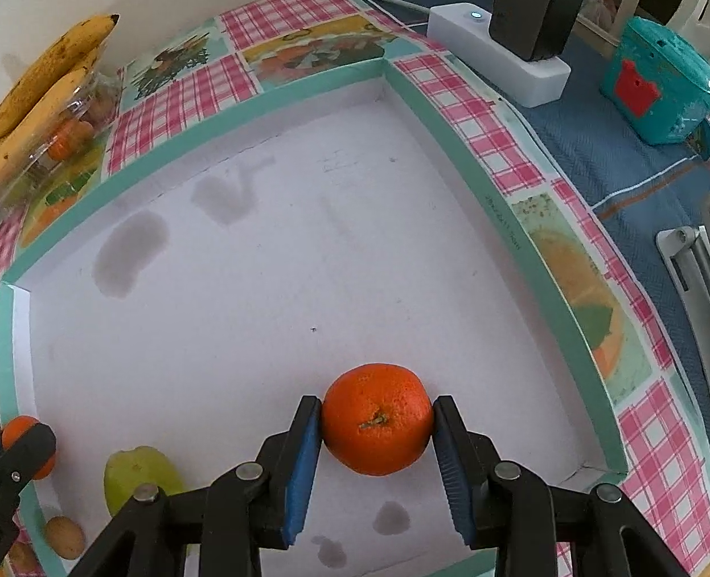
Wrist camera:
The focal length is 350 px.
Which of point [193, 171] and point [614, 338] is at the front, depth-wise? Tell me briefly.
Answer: It looks like point [614, 338] is nearer.
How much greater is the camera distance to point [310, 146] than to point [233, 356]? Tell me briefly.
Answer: That's about 1.4 inches.
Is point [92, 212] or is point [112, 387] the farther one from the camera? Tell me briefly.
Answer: Point [92, 212] sits farther back.
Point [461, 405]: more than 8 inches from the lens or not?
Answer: No.
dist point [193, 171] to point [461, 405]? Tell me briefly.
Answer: About 7.3 inches apart.
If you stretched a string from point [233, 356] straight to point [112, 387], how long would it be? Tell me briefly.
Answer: About 3.0 inches apart.
